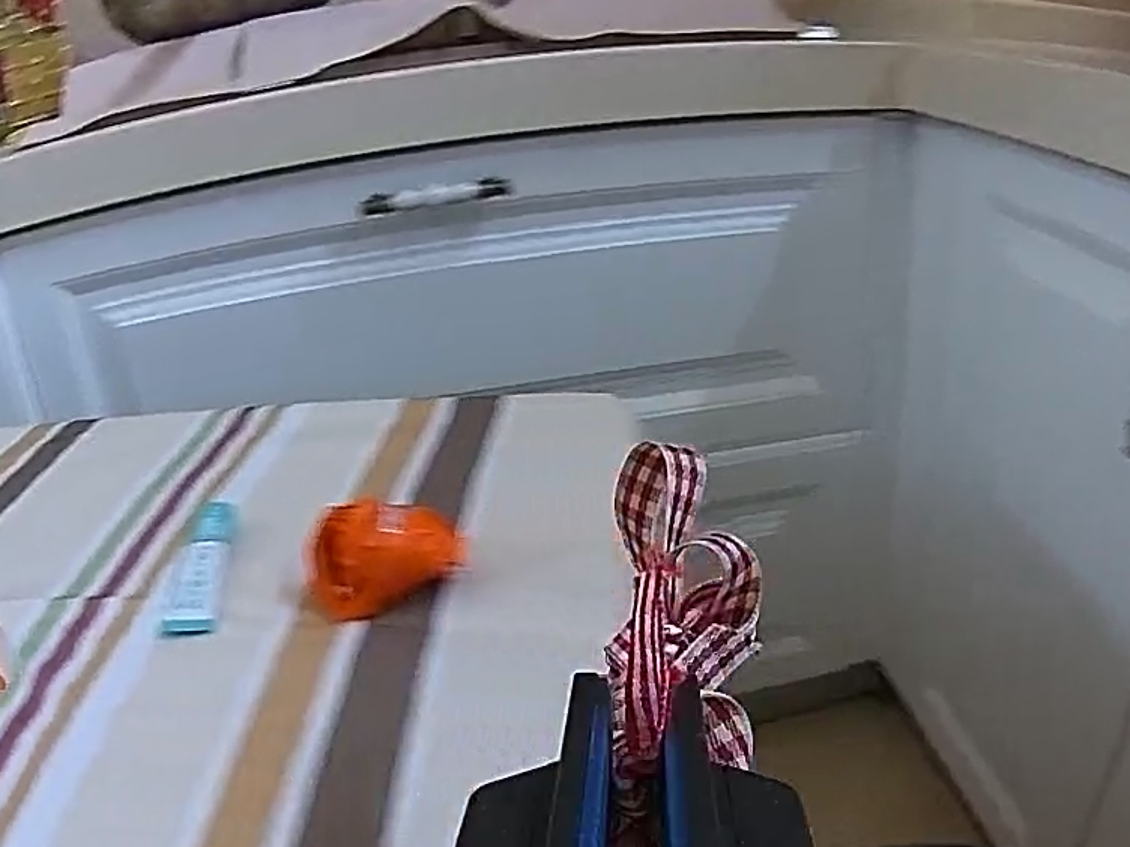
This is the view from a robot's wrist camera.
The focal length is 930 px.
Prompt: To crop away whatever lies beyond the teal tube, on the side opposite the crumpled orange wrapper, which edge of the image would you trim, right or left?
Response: left

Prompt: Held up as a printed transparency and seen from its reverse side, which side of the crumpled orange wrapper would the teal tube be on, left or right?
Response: right

